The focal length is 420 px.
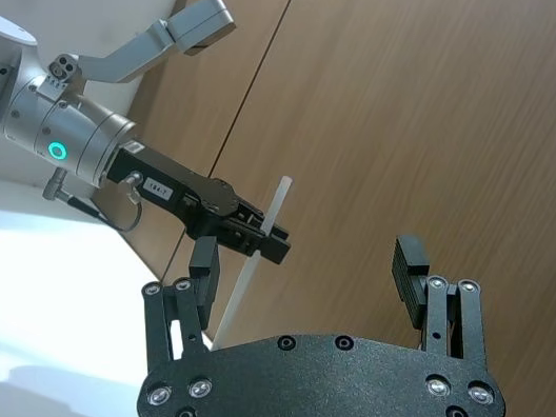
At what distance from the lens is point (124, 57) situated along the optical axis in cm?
28.6

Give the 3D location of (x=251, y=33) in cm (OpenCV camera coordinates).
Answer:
(-4.6, -30.3, 70.2)

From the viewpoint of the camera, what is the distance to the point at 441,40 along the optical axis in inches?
18.54

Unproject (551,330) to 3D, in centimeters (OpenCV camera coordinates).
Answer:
(23.3, 10.4, 35.3)

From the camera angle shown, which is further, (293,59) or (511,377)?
(293,59)

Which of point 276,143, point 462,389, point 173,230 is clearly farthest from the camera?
point 173,230

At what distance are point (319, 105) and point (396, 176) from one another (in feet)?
0.538

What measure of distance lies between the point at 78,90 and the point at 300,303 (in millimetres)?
360

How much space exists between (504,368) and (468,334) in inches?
11.40

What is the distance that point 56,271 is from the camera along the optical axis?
1.988 feet

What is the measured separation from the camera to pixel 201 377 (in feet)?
0.372

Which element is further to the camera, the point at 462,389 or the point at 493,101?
the point at 493,101

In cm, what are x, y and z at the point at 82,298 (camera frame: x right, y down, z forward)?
(-26.8, 12.3, 57.0)

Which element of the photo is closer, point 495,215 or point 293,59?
point 495,215

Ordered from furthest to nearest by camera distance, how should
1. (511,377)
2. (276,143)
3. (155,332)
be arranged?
(276,143), (511,377), (155,332)

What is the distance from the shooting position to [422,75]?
479 millimetres

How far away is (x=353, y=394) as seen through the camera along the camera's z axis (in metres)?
0.106

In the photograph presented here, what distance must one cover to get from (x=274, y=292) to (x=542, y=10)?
1.466ft

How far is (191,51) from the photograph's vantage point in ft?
0.954

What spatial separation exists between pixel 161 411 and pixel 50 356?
41.2 cm

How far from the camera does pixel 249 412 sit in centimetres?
10.3

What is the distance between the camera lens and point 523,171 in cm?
39.0

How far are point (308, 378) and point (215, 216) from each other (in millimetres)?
202
